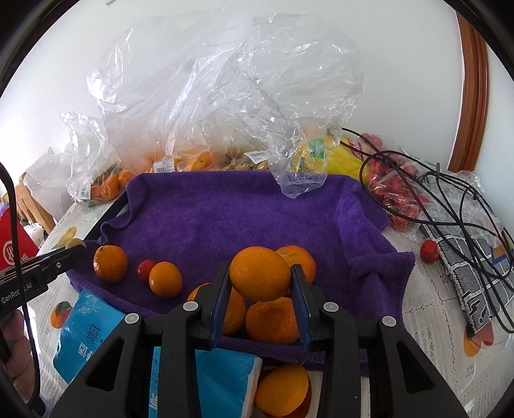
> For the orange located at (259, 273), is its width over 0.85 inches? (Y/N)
Y.
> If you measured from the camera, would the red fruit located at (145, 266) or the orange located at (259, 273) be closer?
The orange.
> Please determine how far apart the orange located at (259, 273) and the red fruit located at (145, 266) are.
131 millimetres.
